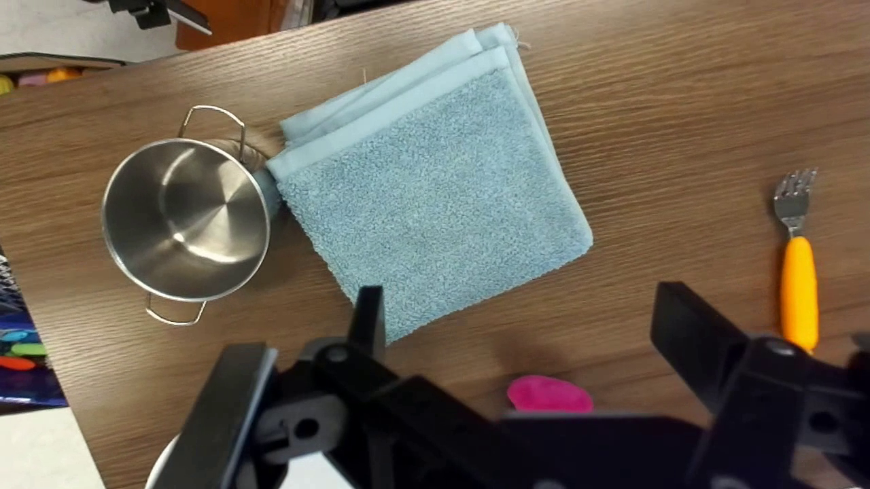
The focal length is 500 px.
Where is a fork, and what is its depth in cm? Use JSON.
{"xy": [798, 292], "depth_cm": 37.3}
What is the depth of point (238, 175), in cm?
35.4
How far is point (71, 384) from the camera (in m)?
0.391
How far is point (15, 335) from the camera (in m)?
0.955
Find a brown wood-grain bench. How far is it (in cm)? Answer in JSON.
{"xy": [680, 101], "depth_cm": 34.9}
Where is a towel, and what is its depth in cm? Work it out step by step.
Position in the image: (435, 204)
Opposite edges: (380, 77), (486, 299)
Size in pixels = √((486 − 380)² + (299 − 77)²) = 246 px
Actual size ≈ 17.1 cm
Depth = focal length × actual size ÷ size in pixels = 500 × 17.1 ÷ 246 = 34.8 cm
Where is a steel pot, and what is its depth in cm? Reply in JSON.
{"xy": [189, 225], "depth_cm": 36.2}
